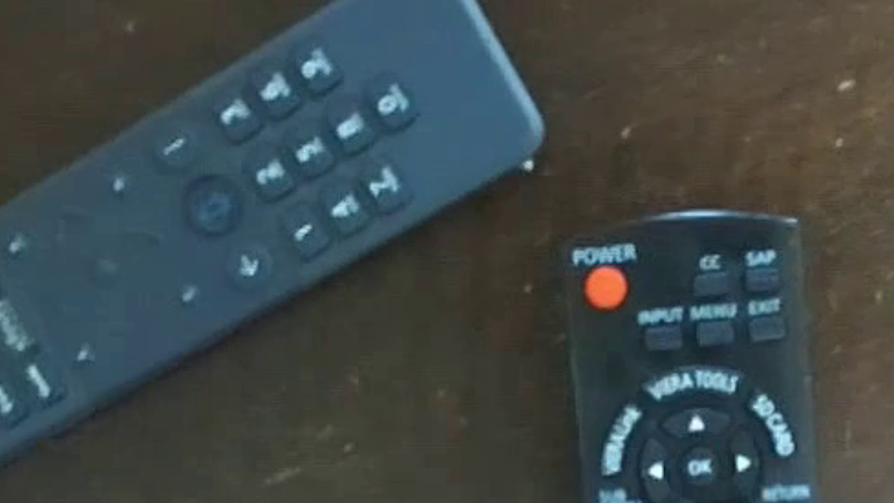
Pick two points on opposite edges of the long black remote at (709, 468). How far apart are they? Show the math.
Real size ≈ 4.9 cm
Edge pixels: (579, 476), (815, 463)
Size in the image = √((815 - 579)² + (476 - 463)²) = 236 px
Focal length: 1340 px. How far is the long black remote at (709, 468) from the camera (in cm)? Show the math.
Distance from the camera = focal length × real size / size in the image = 1340 × 4.9 / 236 = 27.8 cm
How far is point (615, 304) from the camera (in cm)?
27.2
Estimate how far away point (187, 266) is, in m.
0.27
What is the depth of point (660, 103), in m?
0.29
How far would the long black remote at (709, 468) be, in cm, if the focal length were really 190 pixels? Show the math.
Distance from the camera = focal length × real size / size in the image = 190 × 4.9 / 236 = 3.9 cm
